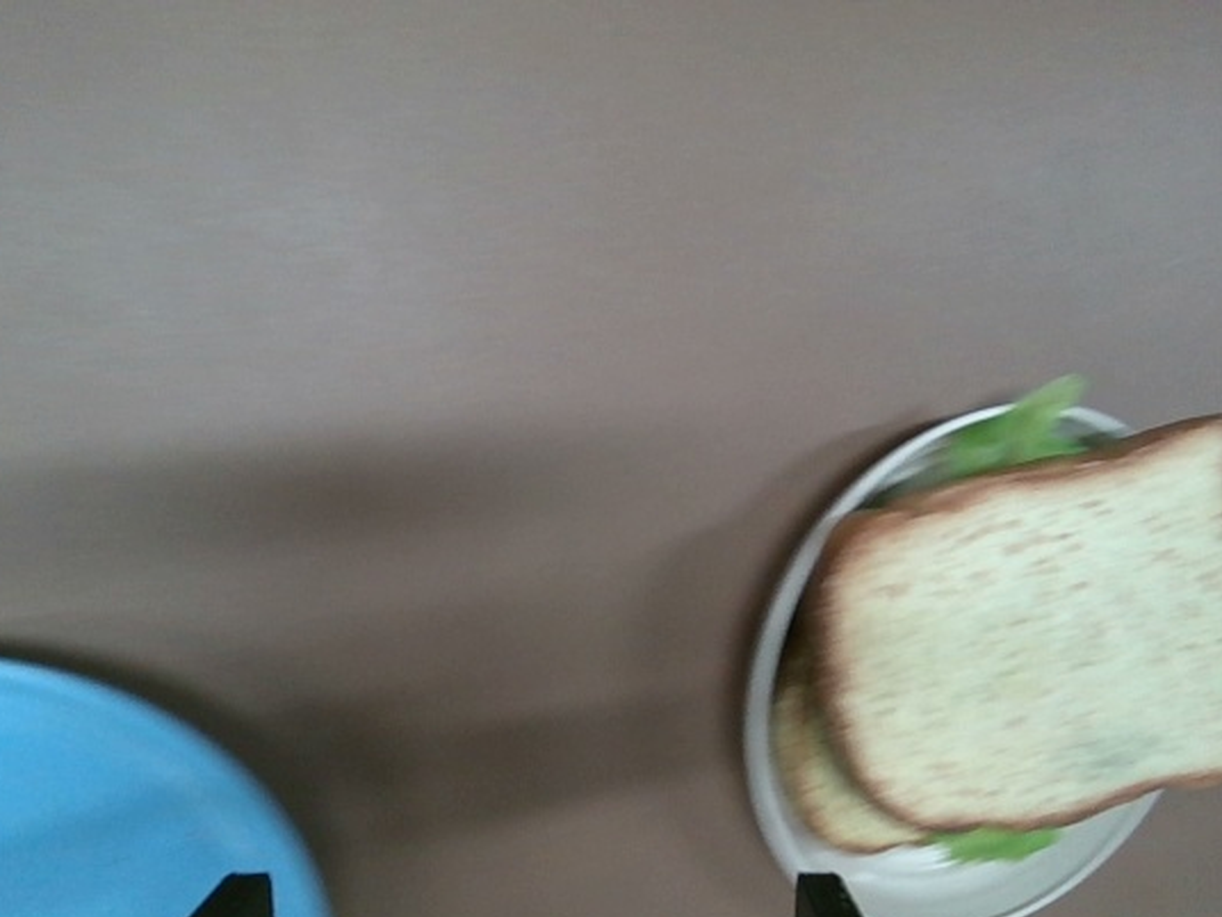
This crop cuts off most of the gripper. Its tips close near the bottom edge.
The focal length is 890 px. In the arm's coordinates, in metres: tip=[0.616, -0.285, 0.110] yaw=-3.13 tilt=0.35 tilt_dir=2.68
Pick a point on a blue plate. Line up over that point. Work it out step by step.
Blue plate: pixel (46, 822)
Spot straight below the gripper: (442, 672)
Error right in the picture ~ -0.111 m
Error up in the picture ~ -0.026 m
Picture right, in the arm's axes = (cos(yaw), sin(yaw)) = (cos(-3.13), sin(-3.13)) = (-1.000, -0.012)
Picture up, in the arm's axes = (-sin(yaw), cos(yaw)) = (0.012, -1.000)
Move = error right * picture right + error up * picture up = -0.111 * (-1.000, -0.012) + (-0.026) * (0.012, -1.000) = (0.111, 0.027) m
Goal = tip + move = (0.616, -0.285) + (0.111, 0.027) = (0.727, -0.258) m
Distance to move = sqrt(0.111**2 + 0.027**2) = 0.114 m
Lined up before moving (within 0.02 m)? 0.114 >= 0.02, so no
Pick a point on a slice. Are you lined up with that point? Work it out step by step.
Slice: pixel (1045, 644)
Spot straight below the gripper: (442, 672)
Error right in the picture ~ 0.172 m
Error up in the picture ~ 0.008 m
Picture right, in the arm's axes = (cos(yaw), sin(yaw)) = (cos(-3.13), sin(-3.13)) = (-1.000, -0.012)
Picture up, in the arm's axes = (-sin(yaw), cos(yaw)) = (0.012, -1.000)
Move = error right * picture right + error up * picture up = 0.172 * (-1.000, -0.012) + 0.008 * (0.012, -1.000) = (-0.172, -0.010) m
Goal = tip + move = (0.616, -0.285) + (-0.172, -0.010) = (0.444, -0.295) m
Distance to move = sqrt((-0.172)**2 + (-0.010)**2) = 0.172 m
Lined up (within 0.02 m)? 0.172 >= 0.02, so no
